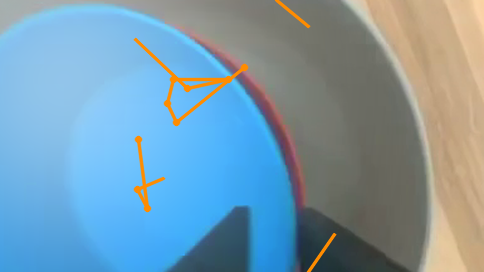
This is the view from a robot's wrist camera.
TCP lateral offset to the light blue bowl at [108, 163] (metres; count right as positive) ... -0.062
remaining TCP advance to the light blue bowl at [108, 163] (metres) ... 0.049
